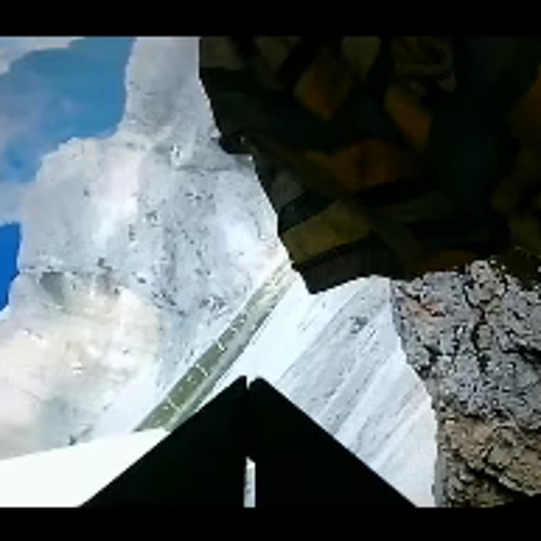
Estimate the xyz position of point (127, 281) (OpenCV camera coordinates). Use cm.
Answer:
(-9.0, 0.7, 42.2)

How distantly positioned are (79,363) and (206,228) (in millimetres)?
116

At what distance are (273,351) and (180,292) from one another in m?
0.07

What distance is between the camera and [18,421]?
1.330 feet

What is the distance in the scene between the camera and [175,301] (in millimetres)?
424

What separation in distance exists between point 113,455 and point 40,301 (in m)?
0.11

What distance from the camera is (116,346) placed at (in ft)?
1.37

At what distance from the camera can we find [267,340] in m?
0.43

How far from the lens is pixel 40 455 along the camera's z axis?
1.325ft

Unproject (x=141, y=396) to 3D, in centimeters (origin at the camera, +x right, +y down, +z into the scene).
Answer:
(-8.0, 7.9, 41.6)

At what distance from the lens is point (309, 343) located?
0.43 m

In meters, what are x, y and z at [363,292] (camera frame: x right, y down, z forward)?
(0.059, 0.014, 0.435)

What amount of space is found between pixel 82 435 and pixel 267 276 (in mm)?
152

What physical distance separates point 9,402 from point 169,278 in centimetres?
12.4

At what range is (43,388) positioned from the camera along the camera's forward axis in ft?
1.35

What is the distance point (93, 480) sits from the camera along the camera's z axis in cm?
40.6

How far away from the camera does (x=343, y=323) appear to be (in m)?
0.43

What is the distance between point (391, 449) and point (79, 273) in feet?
0.74
